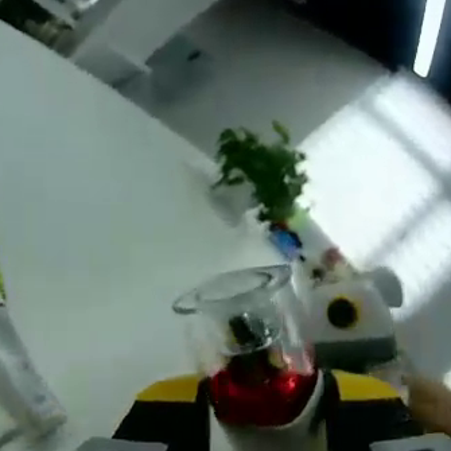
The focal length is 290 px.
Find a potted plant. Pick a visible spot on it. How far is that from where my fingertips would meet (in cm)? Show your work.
Where the fingertips would meet: at (262, 356), depth ≈ 12.4 cm
Potted plant: at (256, 167), depth ≈ 90.0 cm
Ahead = object depth − fingertip depth = 90.0 − 12.4 = 77.6 cm
Right of the fingertips ≈ -3.5 cm
Down from the fingertips ≈ -30.0 cm
Total distance = √(ahead² + right² + down²) = √(77.6² + (-3.5)² + (-30.0)²) = 83.3 cm
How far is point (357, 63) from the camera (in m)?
2.401
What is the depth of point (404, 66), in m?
2.288
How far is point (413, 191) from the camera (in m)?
2.240
